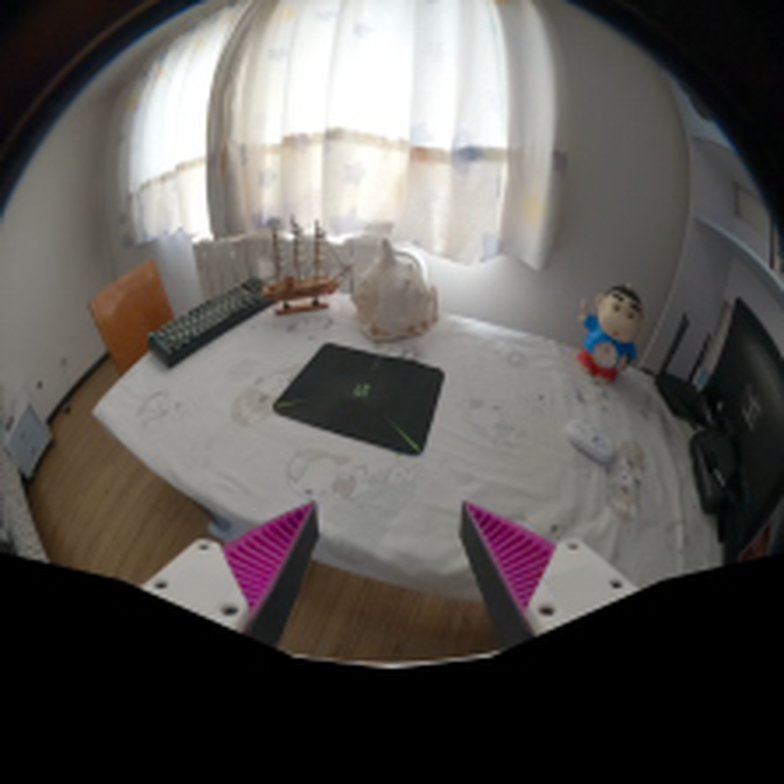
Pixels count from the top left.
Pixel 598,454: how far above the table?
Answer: 0.017 metres.
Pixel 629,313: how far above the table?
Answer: 0.186 metres.
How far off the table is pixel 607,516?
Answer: 0.000 metres.
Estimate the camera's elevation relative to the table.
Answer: 0.361 metres.
